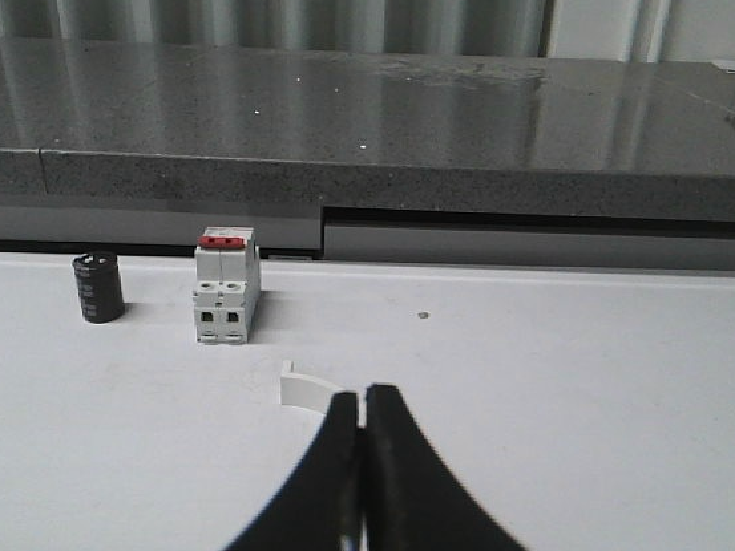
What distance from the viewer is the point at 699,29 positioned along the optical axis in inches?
41.43

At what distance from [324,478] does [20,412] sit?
0.379 m

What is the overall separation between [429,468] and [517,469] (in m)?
0.306

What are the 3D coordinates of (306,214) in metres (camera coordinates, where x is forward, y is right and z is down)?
(0.573, -0.054, -0.054)

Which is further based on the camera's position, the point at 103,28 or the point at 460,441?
the point at 103,28

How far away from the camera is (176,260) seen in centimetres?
58.2

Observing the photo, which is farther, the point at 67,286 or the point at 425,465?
the point at 67,286

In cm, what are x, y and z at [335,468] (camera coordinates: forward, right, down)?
(8.6, -0.4, 2.5)

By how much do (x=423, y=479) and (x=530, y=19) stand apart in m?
1.081

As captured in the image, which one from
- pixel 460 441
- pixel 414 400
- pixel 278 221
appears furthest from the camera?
pixel 278 221

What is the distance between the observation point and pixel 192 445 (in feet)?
1.238

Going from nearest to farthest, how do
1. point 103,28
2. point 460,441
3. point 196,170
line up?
point 460,441 < point 196,170 < point 103,28

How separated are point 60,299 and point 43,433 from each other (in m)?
0.162

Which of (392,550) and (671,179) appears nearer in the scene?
(392,550)

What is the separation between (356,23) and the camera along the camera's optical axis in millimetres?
1057

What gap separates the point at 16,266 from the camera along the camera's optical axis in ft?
1.853

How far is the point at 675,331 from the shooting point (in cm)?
50.6

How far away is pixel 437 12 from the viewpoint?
1.045 metres

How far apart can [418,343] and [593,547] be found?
0.622 ft

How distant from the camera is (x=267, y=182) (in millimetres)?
541

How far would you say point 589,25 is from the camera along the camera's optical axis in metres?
1.047

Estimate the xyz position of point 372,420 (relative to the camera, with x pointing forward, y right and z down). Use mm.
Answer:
(100, 1, 22)

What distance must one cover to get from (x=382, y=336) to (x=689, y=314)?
0.826 ft
